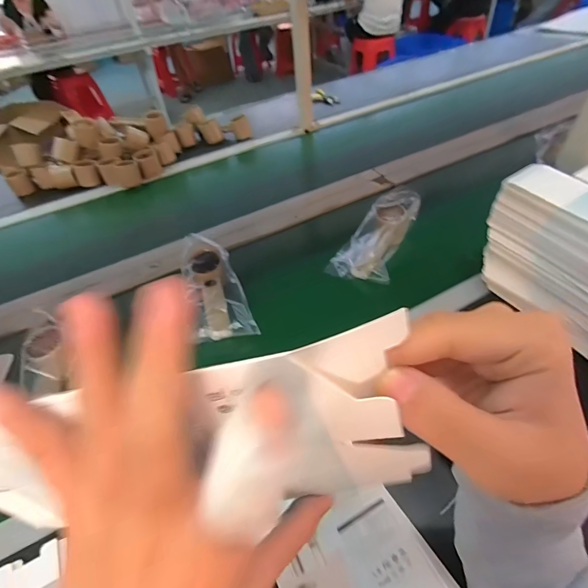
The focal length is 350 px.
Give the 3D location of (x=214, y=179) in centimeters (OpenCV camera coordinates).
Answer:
(-24.8, -35.8, 110.8)

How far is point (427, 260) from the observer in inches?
23.99

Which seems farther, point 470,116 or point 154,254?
point 470,116

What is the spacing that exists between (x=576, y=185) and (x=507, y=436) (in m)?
0.427

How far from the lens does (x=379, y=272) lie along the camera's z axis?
0.586 m

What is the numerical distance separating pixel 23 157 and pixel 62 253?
26.0 centimetres

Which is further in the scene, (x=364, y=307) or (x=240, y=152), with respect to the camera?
(x=240, y=152)

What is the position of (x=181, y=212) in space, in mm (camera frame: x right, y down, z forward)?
(-349, -253, 1094)

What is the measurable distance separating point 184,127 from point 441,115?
2.701 feet

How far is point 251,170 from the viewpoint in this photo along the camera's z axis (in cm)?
113.3

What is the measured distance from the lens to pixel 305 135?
108.2 centimetres

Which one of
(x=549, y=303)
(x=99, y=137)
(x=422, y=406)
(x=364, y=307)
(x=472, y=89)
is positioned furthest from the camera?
(x=472, y=89)

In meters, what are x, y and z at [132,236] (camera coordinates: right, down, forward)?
(-0.478, -0.170, 1.048)

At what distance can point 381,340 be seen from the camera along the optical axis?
0.114 metres

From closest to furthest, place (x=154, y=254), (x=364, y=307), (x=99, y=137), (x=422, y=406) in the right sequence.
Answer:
(x=422, y=406) → (x=364, y=307) → (x=154, y=254) → (x=99, y=137)

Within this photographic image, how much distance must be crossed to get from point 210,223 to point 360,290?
0.698 metres

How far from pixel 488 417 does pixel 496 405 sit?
0.036 ft

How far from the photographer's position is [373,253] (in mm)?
598

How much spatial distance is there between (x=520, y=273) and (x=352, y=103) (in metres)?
1.528

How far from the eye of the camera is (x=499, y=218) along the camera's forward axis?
1.520ft

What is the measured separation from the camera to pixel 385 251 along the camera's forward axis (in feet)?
2.009

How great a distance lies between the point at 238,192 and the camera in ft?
3.780

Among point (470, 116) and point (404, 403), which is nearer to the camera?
point (404, 403)
